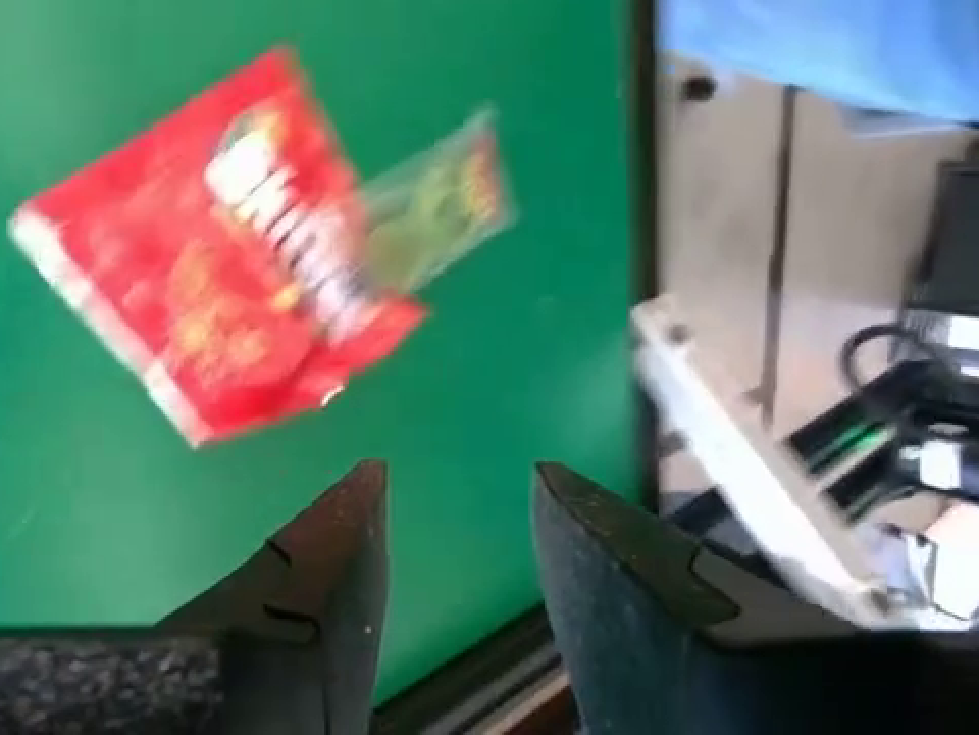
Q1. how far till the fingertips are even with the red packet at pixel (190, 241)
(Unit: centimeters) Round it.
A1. 6 cm.

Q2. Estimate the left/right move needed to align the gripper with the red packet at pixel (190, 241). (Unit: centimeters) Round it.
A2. Left: 6 cm.

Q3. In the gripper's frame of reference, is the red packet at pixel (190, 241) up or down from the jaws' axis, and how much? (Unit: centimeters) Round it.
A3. Up: 3 cm.

